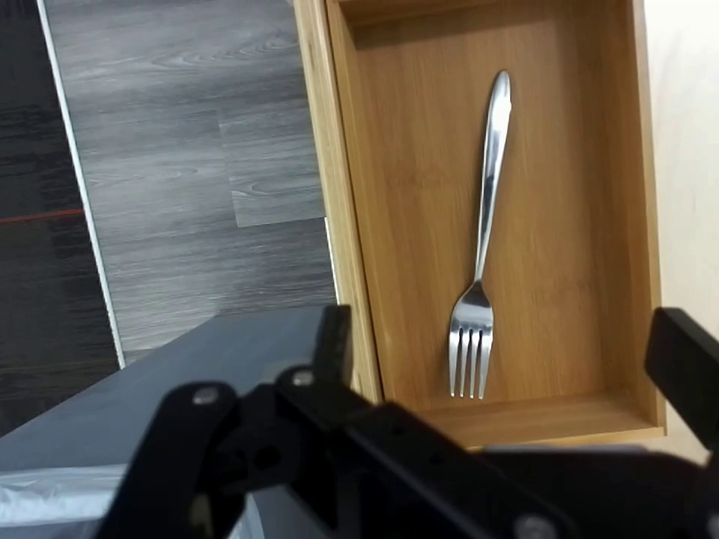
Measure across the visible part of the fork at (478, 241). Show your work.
Physical size ≈ 17.0 cm
Edges: (468, 364), (491, 92)
Size in the image = sqrt((491 - 468)^2 + (364 - 92)^2) = 273 px
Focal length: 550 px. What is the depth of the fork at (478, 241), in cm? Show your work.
Depth = focal length * physical size / size in the image = 550 * 17.0 / 273 = 34.2 cm
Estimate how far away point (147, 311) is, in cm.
115.4
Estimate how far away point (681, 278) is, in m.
0.351
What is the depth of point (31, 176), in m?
1.106
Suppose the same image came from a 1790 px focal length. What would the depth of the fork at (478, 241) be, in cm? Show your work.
Depth = focal length * physical size / size in the image = 1790 * 17.0 / 273 = 111.5 cm
